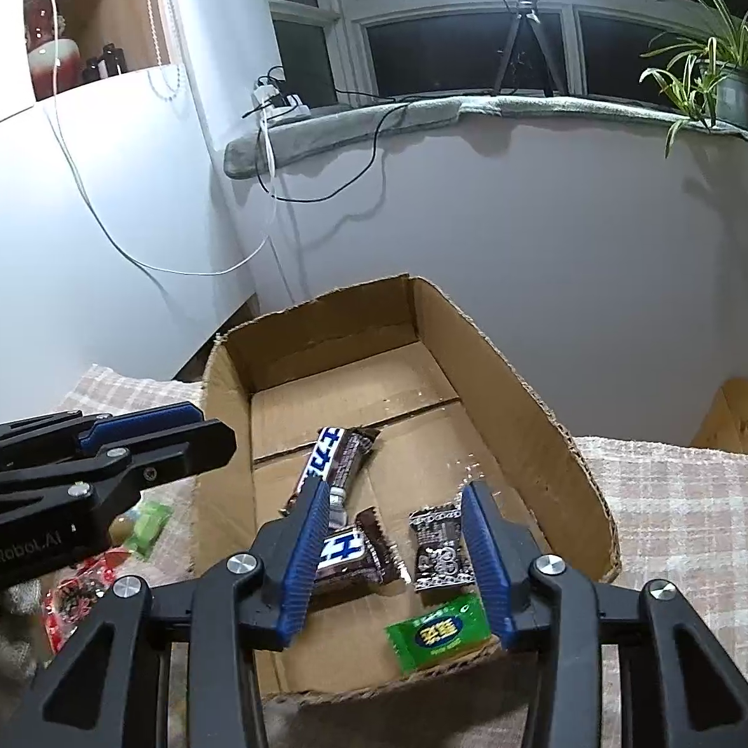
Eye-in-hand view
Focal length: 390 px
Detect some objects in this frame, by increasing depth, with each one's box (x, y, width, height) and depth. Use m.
1. green snack box: [386, 594, 105, 79], 0.153 m
2. dark brown snack packet: [409, 503, 66, 89], 0.174 m
3. dark brown snack packet: [315, 508, 96, 85], 0.175 m
4. dark brown snack packet: [283, 426, 97, 88], 0.227 m
5. green snack box: [123, 501, 50, 58], 0.232 m
6. cardboard box: [194, 275, 425, 422], 0.319 m
7. white power strip: [252, 84, 59, 42], 0.613 m

